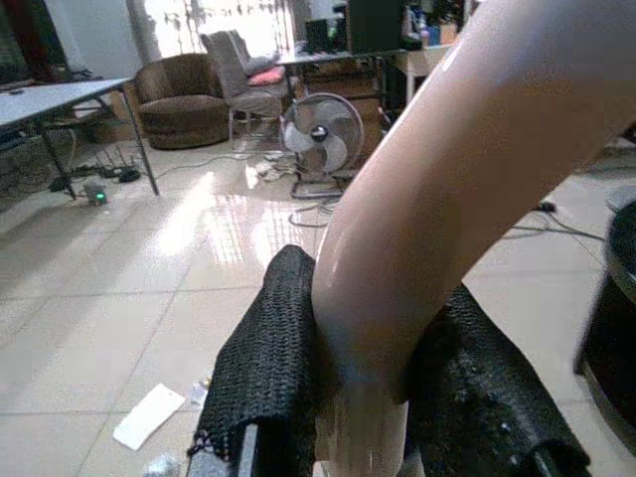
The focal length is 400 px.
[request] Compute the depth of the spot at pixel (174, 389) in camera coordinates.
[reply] Approximately 106.8 centimetres
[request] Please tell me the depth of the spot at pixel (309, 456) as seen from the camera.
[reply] Approximately 6.9 centimetres
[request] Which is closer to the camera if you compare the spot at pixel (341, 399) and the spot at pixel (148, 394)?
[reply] The spot at pixel (341, 399)
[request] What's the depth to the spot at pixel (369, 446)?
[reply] Approximately 8.3 centimetres
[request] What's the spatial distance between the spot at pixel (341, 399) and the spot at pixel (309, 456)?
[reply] Approximately 1.1 centimetres
